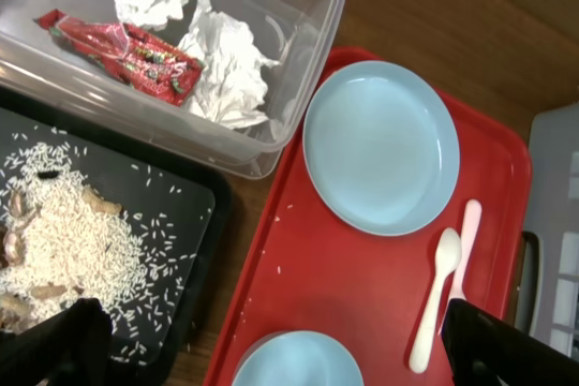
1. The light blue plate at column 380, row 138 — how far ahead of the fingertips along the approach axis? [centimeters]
Roughly 29.8 cm ahead of the tips.
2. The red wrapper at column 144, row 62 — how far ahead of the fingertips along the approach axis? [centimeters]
Roughly 25.1 cm ahead of the tips.
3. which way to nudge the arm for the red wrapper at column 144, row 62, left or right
Easy: left.
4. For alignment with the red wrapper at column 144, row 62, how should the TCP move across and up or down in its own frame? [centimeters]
It's 11.6 cm to the left and 4.2 cm up.
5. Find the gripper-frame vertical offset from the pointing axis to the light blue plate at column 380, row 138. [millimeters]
It's 41 mm down in the gripper's frame.
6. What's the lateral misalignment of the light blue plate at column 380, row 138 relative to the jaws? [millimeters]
It's 112 mm to the right.
